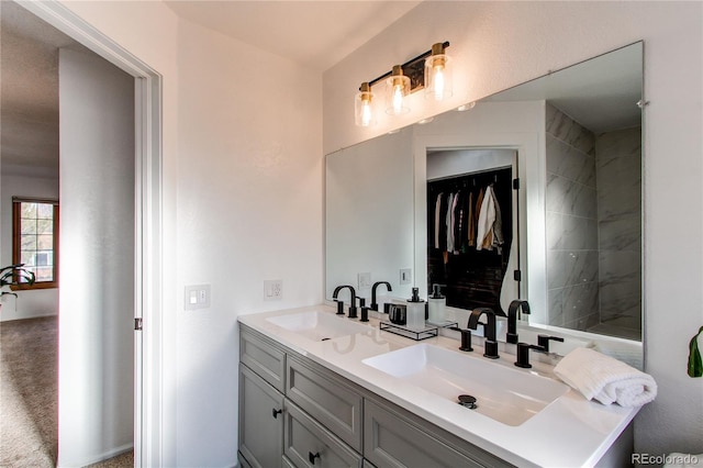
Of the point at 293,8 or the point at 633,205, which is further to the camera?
the point at 293,8

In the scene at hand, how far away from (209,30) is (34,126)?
299cm

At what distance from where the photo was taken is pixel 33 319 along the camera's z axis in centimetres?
576

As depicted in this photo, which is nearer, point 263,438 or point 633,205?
point 633,205

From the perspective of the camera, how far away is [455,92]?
153 centimetres

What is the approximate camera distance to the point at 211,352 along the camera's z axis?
6.18ft

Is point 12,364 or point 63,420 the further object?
point 12,364

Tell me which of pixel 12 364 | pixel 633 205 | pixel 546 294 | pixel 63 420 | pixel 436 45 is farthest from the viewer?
pixel 12 364

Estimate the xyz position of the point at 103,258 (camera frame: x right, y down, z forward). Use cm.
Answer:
(-149, 15, 207)

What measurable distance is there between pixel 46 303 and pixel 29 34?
575cm

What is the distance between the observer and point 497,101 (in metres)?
1.38

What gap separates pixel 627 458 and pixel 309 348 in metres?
1.06

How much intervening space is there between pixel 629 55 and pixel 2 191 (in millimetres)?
7675

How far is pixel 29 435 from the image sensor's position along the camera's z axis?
2.27 m

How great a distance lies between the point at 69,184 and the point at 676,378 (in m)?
2.78

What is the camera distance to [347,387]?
46.2 inches

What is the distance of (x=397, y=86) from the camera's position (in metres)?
1.70

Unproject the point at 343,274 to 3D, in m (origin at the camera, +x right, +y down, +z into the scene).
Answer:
(-0.05, 0.25, 2.18)

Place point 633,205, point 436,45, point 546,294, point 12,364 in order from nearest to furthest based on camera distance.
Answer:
point 633,205 → point 546,294 → point 436,45 → point 12,364

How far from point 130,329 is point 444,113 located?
2219 mm

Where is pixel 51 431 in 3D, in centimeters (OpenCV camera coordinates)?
(-203, 133, 233)

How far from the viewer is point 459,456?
829 millimetres

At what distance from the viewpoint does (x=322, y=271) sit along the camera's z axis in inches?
92.0
